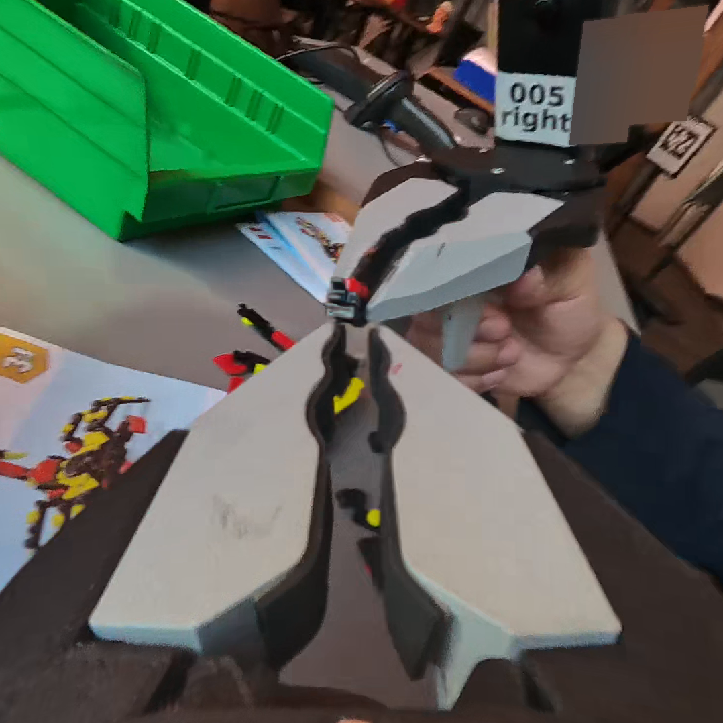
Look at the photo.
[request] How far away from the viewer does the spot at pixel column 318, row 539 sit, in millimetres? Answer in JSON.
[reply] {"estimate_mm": 75}
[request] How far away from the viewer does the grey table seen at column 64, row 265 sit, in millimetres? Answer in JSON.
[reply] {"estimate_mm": 296}
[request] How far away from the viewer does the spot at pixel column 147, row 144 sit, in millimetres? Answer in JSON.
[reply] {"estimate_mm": 290}
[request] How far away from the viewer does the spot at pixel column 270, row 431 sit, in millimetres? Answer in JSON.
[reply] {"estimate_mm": 94}
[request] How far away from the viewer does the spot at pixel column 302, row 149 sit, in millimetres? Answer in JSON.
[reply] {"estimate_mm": 467}
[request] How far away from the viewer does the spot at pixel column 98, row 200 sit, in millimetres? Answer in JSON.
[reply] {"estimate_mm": 325}
